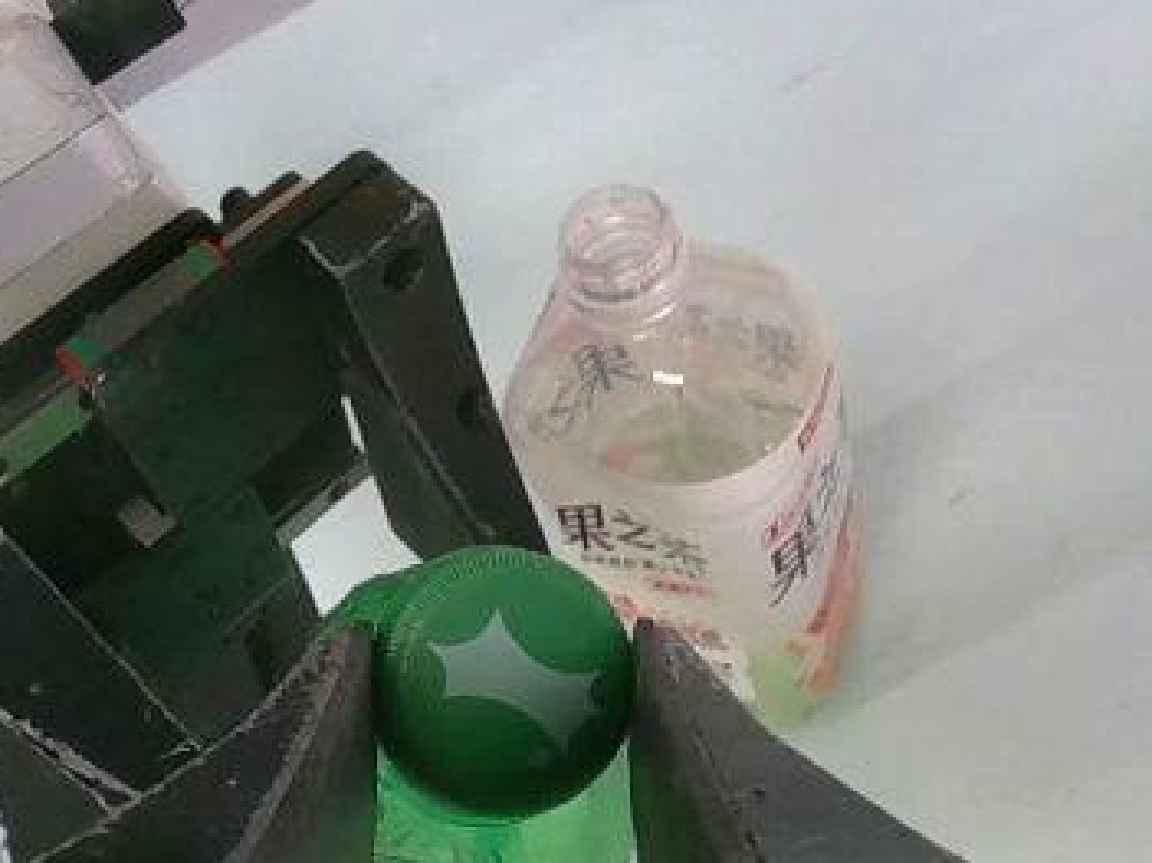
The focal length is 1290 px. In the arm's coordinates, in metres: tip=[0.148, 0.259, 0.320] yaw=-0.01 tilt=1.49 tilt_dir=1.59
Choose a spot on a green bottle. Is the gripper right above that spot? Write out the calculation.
Green bottle: pixel (507, 661)
Going straight down, the gripper lands at: (506, 651)
Offset right in the image ~ 0.003 m
Offset up in the image ~ -0.006 m
Image right, in the arm's axes = (cos(yaw), sin(yaw)) = (cos(-0.01), sin(-0.01)) = (1.000, -0.010)
Image up, in the arm's axes = (-sin(yaw), cos(yaw)) = (0.010, 1.000)
Move = offset right * image right + offset up * image up = 0.003 * (1.000, -0.010) + (-0.006) * (0.010, 1.000) = (0.003, -0.006) m
Target = tip + move = (0.148, 0.259) + (0.003, -0.006) = (0.151, 0.253) m
Distance to move = sqrt(0.003**2 + (-0.006)**2) = 0.007 m
Lined up (within 0.02 m)? 0.007 < 0.02, so yes
